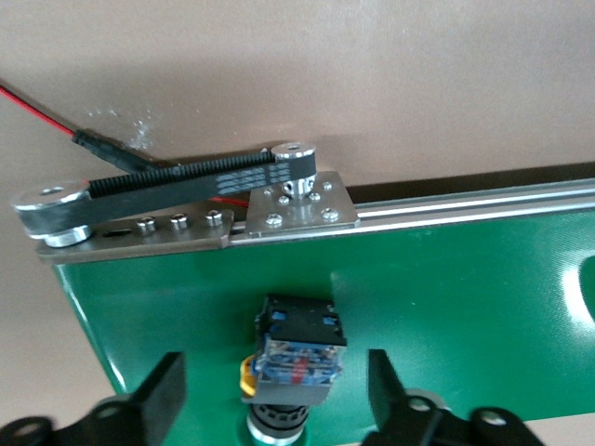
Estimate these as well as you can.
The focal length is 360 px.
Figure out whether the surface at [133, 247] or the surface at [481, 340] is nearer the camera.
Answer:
The surface at [133, 247].
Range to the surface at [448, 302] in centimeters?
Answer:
Around 17.3 cm.
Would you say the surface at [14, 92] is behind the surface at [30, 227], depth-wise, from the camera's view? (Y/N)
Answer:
Y.
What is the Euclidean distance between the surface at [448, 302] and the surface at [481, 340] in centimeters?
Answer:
Around 3.5 cm.
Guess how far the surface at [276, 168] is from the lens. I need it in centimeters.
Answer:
Around 16.3 cm.
